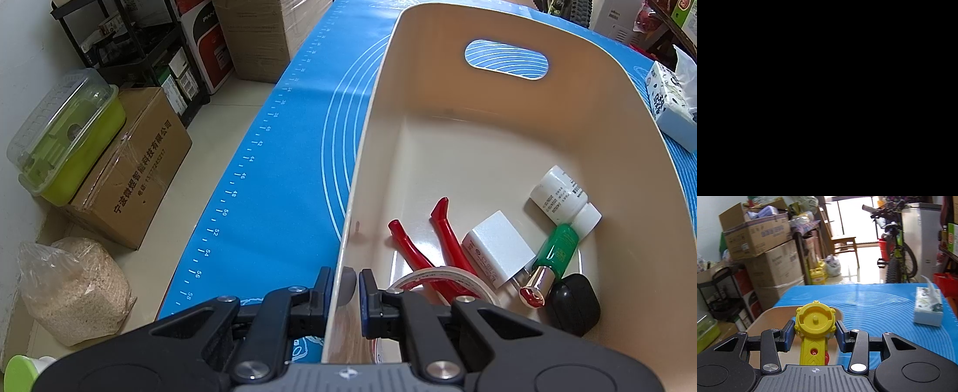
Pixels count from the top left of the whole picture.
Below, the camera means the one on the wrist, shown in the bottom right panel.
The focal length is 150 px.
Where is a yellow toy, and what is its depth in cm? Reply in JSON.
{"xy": [814, 325], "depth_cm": 12.2}
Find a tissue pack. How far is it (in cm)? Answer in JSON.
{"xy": [928, 310], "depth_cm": 31.1}
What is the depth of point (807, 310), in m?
0.12
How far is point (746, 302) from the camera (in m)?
1.12
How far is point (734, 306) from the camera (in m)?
1.02
